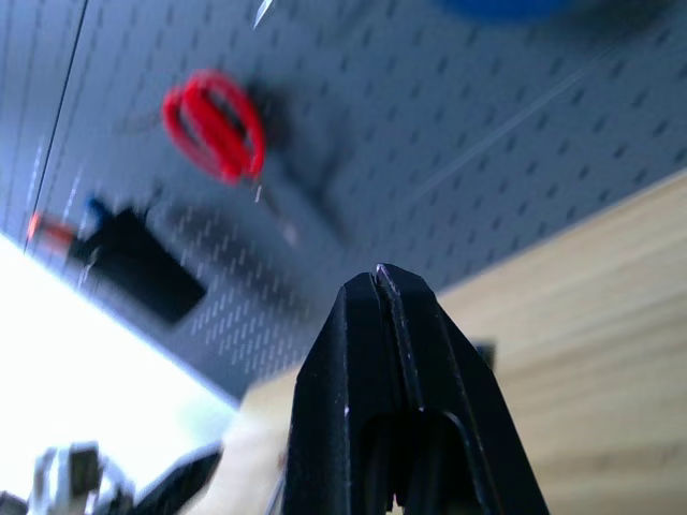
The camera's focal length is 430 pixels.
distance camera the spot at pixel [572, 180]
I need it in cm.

About 34.2 centimetres from the camera.

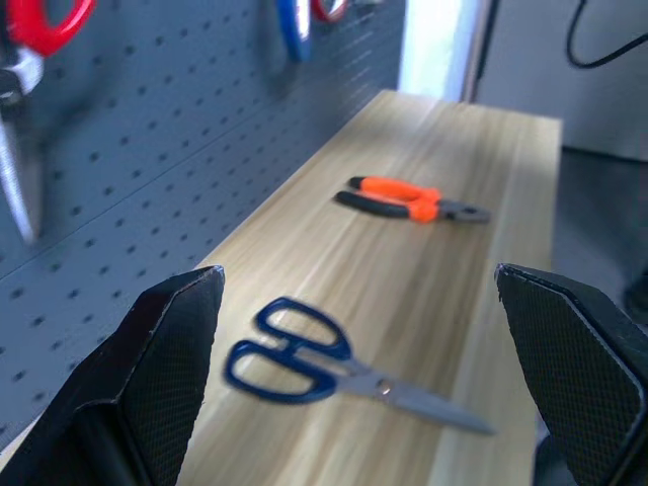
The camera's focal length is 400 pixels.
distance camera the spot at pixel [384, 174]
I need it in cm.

About 49.4 centimetres from the camera.

